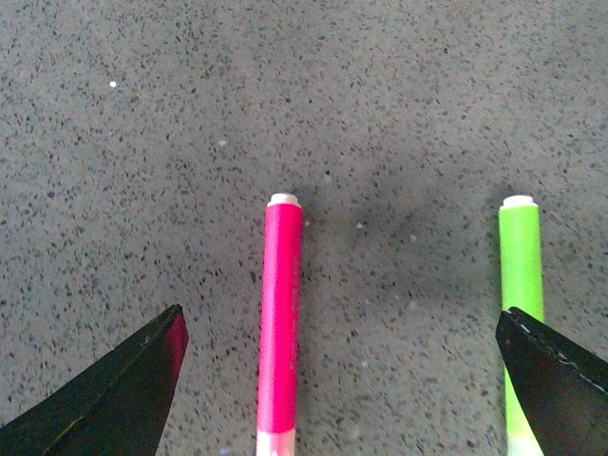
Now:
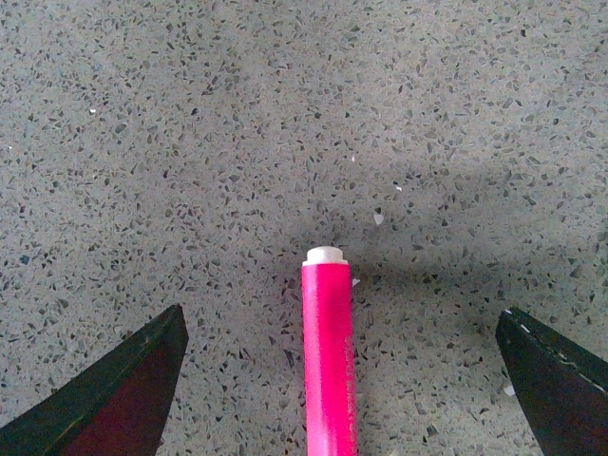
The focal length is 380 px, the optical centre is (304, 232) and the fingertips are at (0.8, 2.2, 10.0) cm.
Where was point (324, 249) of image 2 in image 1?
[284, 195]
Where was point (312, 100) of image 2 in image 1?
[284, 88]
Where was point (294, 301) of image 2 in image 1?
[260, 235]
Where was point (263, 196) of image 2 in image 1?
[242, 157]
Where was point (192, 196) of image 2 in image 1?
[187, 154]
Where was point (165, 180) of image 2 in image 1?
[167, 140]
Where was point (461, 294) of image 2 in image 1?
[383, 237]
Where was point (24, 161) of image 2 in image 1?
[54, 119]
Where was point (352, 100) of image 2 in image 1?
[315, 90]
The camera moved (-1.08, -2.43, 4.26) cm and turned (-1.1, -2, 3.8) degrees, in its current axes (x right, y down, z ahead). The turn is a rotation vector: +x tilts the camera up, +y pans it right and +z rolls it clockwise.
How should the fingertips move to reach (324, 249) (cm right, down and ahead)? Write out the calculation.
Same point in image 1: (284, 195)
Lens distortion: small
Without the rotation = (284, 195) rotated by (1.1, 2, -3.8) degrees = (295, 189)
Parallax in y = 189 - 249 = -60 px
Pixels from centre = 189 - 232 = -43 px
Depth = (focal length * move down - pixels from centre * move ahead) / parallax = (380 * (-2.43) - (-43) * 4.26) / (-60) = (-923.4 - (-183.18)) / (-60) = -740.22 / (-60) = 12.3 cm
Right of the camera = (x - centre x) * depth / focal length = (324 - 304) * 12.3 / 380 = 0.6 cm
Down from the camera = (y - centre y) * depth / focal length = (249 - 232) * 12.3 / 380 = 0.6 cm
From the fingertips = (right, down, depth) - fingertips = (0.6, 0.6, 12.3) - (0.8, 2.2, 10.0) = (-0.2, -1.6, 2.3) cm
Between the fingers? no
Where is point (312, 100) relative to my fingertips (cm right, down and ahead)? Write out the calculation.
Same point in image 1: (284, 88)
Lens distortion: small
Without the rotation = (284, 88) rotated by (1.1, 2, -3.8) degrees = (287, 81)
Parallax in x = 287 - 312 = -25 px
Pixels from centre = 287 - 304 = -17 px
Depth = (focal length * move right - pixels from centre * move ahead) / parallax = (380 * (-1.08) - (-17) * 4.26) / (-25) = (-410.4 - (-72.42)) / (-25) = -337.98 / (-25) = 13.5 cm
Right of the camera = (x - centre x) * depth / focal length = (312 - 304) * 13.5 / 380 = 0.3 cm
Down from the camera = (y - centre y) * depth / focal length = (100 - 232) * 13.5 / 380 = -4.7 cm
From the fingertips = (right, down, depth) - fingertips = (0.3, -4.7, 13.5) - (0.8, 2.2, 10.0) = (-0.5, -6.9, 3.5) cm
Between the fingers? no
